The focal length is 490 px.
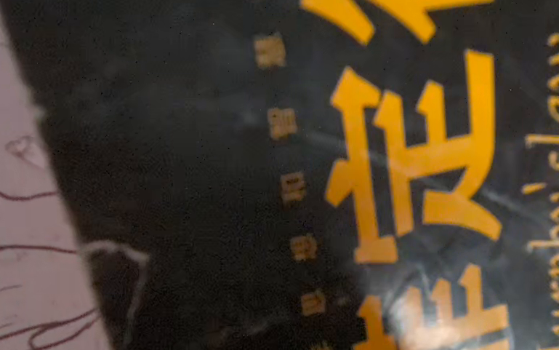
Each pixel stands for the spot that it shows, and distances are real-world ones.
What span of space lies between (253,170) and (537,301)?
53 millimetres

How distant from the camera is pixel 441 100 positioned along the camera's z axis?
72mm

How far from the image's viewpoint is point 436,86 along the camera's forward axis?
0.235 ft

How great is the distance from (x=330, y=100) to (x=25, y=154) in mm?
64

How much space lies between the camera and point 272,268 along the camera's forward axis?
0.07 m

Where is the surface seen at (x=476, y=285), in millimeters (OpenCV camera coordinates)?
(33, 17, 77)

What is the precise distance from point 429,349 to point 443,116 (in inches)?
1.43

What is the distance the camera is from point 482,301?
7.7cm

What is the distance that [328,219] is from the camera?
74 millimetres

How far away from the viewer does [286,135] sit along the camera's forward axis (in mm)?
71

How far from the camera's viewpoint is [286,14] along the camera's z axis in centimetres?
6.9

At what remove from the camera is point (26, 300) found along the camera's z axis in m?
0.10

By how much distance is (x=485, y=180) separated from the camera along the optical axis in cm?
7.4

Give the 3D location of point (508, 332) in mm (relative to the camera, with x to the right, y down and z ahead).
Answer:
(40, 26, 78)

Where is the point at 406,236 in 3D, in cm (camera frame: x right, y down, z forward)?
(2.0, 0.9, 7.5)
